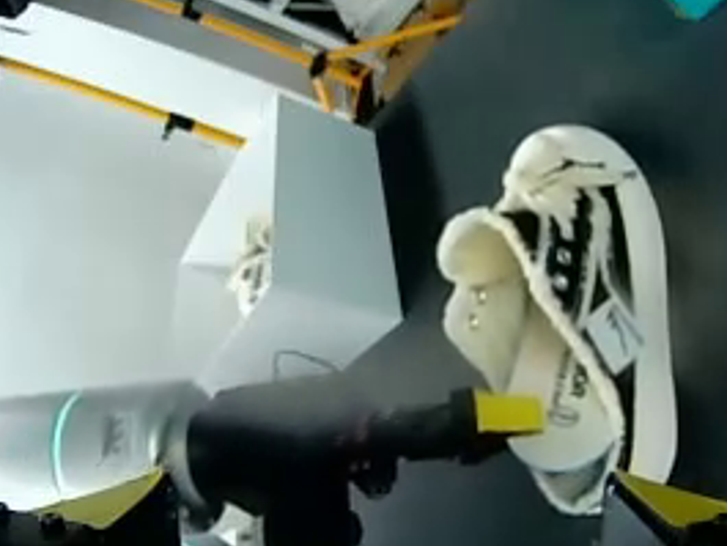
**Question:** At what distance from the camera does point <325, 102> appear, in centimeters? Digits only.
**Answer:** 236.9

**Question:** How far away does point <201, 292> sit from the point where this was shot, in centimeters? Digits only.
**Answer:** 87.7

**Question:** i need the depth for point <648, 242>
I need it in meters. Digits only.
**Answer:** 0.320

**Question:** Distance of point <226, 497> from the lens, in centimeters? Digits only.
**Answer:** 30.1

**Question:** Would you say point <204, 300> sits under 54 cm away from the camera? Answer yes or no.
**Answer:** No.

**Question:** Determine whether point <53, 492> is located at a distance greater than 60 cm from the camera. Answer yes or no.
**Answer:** No.

